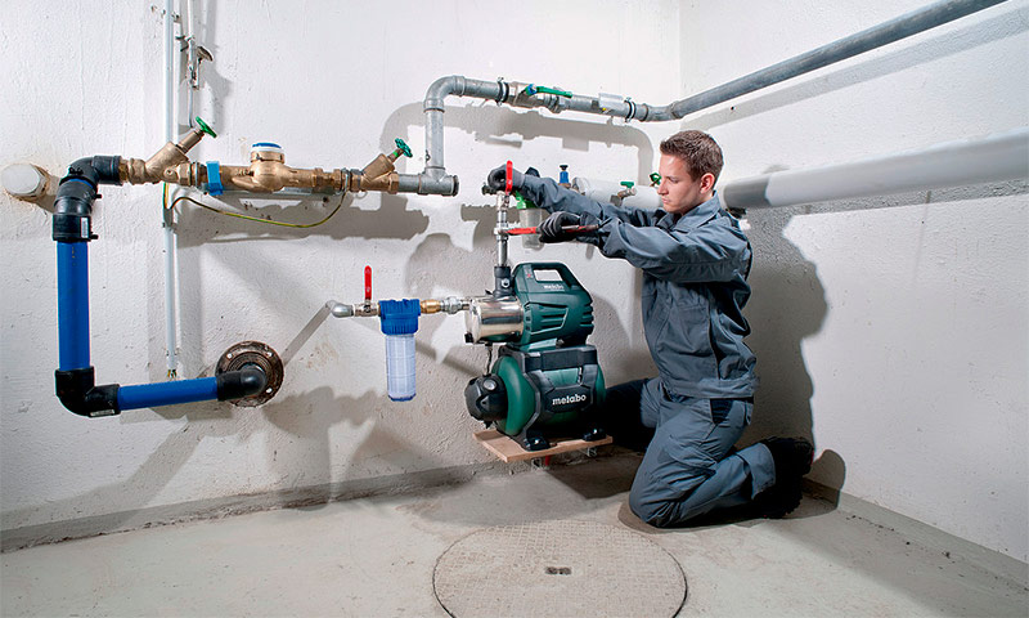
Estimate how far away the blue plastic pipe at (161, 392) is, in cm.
124.7
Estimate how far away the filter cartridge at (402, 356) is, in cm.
144.0
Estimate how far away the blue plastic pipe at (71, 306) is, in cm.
116.2
